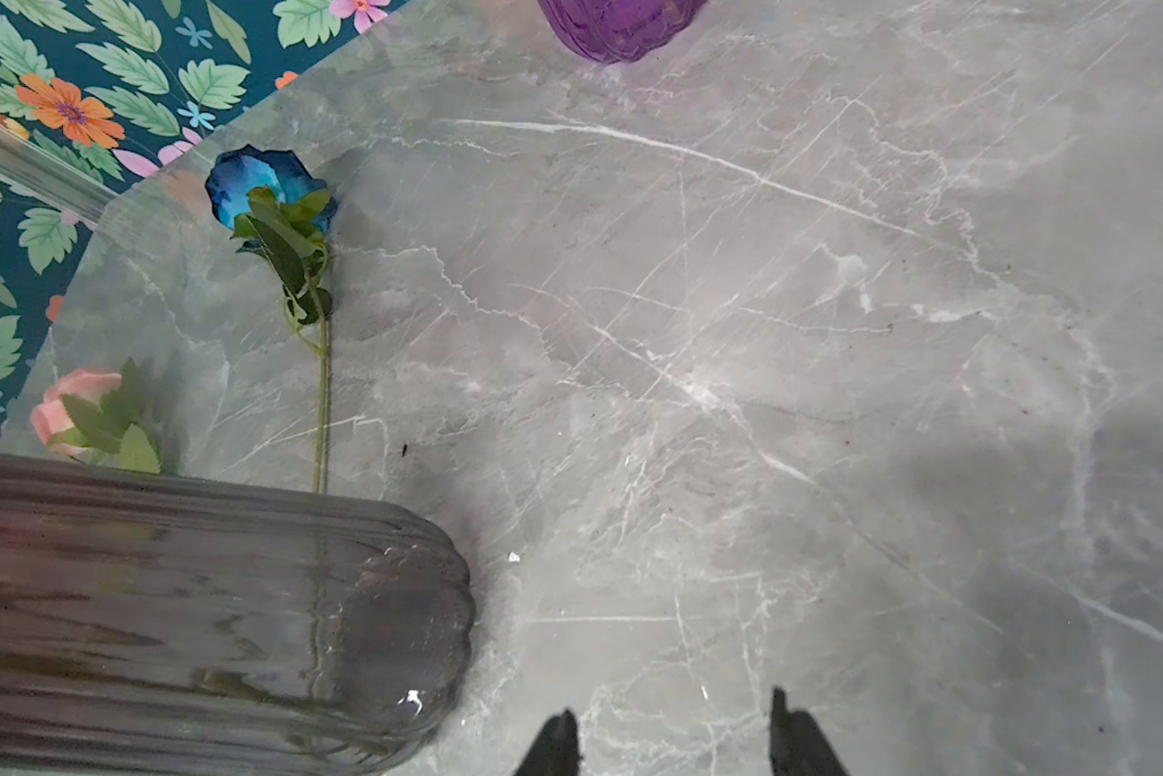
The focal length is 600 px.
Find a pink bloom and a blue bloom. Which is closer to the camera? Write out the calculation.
Pink bloom: pixel (86, 384), depth ≈ 44.5 cm
Blue bloom: pixel (253, 167), depth ≈ 40.3 cm
Compare the depths: 40.3 < 44.5
Answer: blue bloom
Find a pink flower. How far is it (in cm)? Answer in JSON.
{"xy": [355, 3], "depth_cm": 56.4}
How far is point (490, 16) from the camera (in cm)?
44.8
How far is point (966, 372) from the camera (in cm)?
20.2
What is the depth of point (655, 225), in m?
0.292
